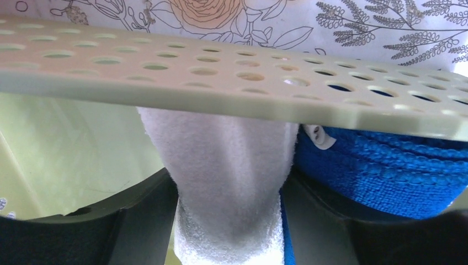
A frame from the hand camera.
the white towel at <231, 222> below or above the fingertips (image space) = below
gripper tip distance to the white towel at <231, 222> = 3.9 centimeters
